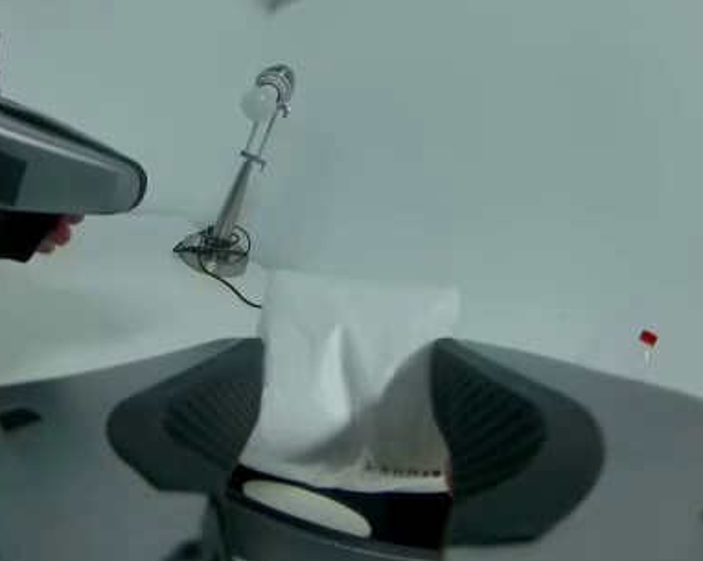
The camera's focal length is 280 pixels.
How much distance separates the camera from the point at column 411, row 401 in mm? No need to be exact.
101
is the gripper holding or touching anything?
it looks like there's a white, plastic-looking packet between its two jaws.
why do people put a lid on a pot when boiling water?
it traps the heat so the water boils faster.
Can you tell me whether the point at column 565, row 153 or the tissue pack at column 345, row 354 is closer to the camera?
tissue pack at column 345, row 354
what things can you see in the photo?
a desk lamp with a black cord, a white packet, something with a red cap, gripper jaws, part of another grey device, some fingertips
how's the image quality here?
it's rather soft and blurry, with a cool bluish-green tint.
